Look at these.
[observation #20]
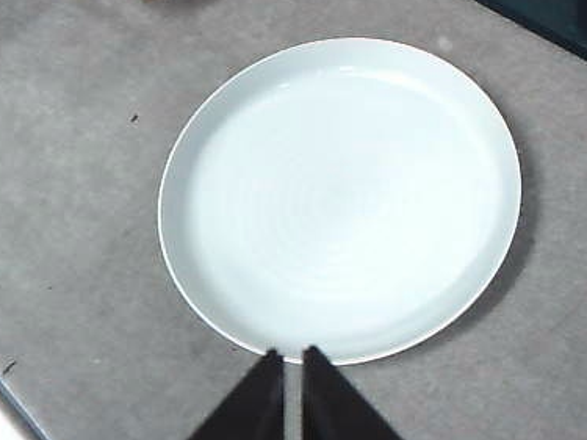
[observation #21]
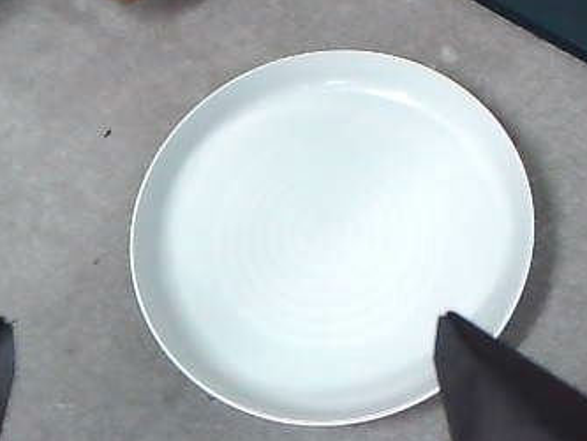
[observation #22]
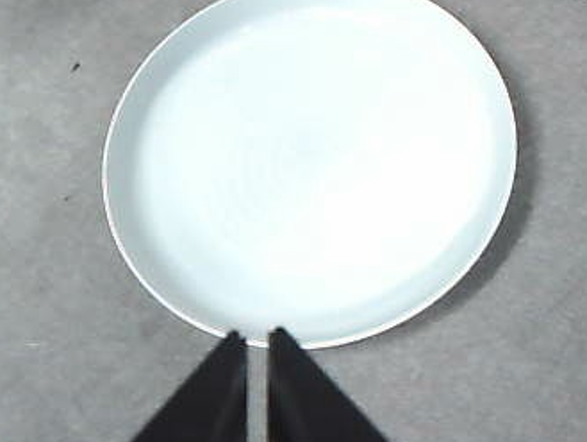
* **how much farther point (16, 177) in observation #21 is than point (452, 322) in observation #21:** 314 mm
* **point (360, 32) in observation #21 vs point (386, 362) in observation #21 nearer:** point (386, 362) in observation #21
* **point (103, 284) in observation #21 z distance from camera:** 396 mm
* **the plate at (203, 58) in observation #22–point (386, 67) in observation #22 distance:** 91 mm
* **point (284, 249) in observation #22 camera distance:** 355 mm
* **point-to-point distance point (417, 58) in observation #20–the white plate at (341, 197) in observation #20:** 88 mm
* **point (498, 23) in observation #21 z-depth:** 411 mm
